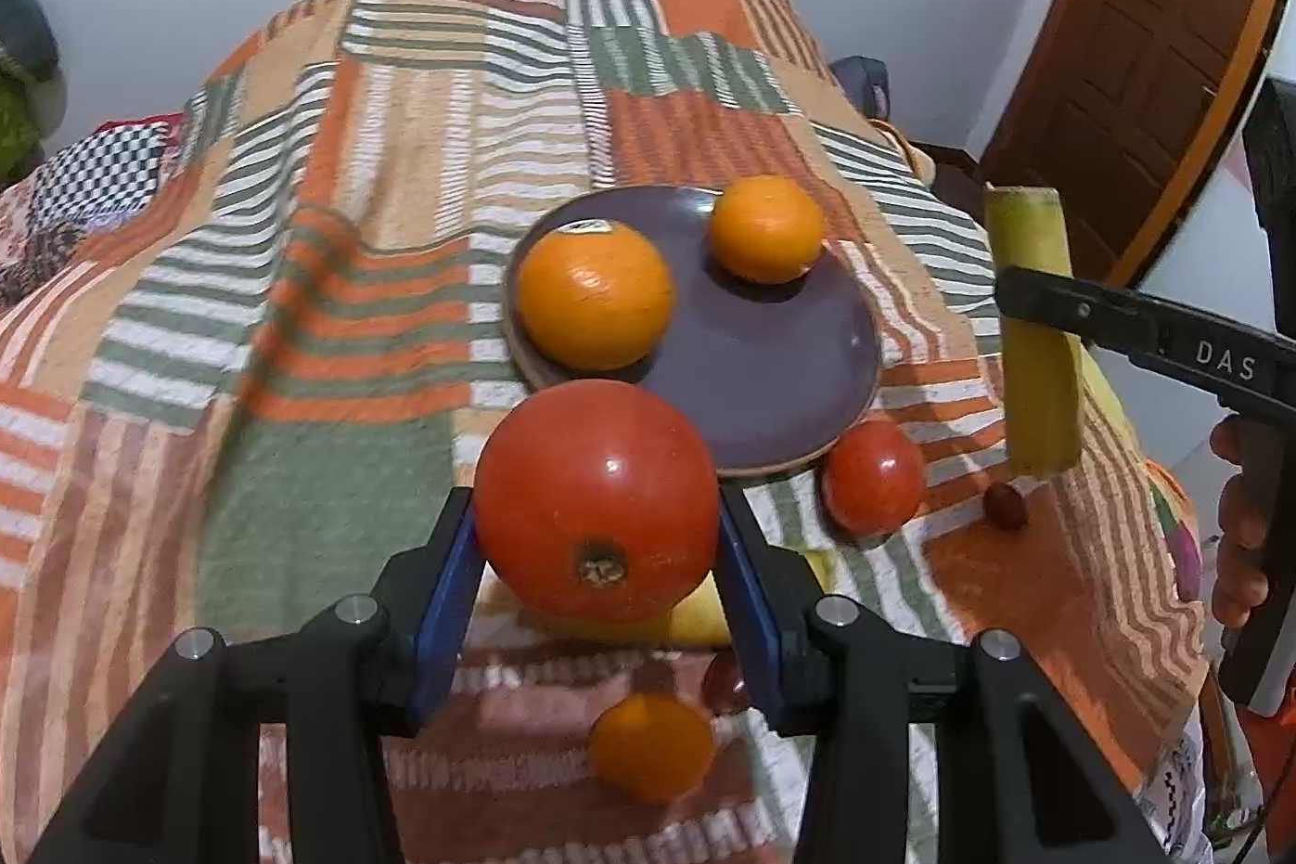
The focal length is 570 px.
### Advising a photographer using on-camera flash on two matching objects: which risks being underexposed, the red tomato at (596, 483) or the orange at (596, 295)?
the orange

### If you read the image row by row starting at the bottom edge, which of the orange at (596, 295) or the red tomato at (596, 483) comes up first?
the red tomato

